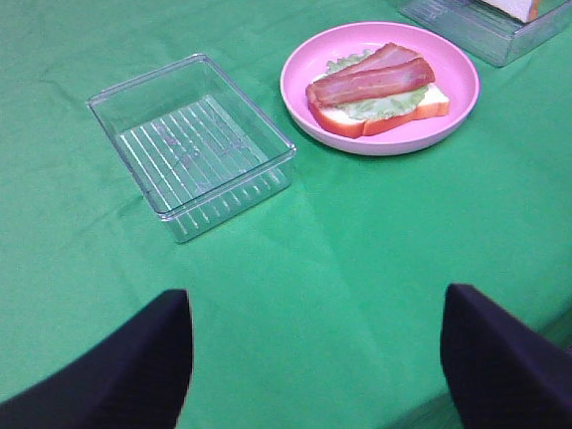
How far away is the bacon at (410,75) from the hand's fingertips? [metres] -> 0.442 metres
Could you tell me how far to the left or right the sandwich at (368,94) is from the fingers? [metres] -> right: 0.062 metres
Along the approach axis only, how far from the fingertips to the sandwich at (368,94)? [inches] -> 16.2 inches
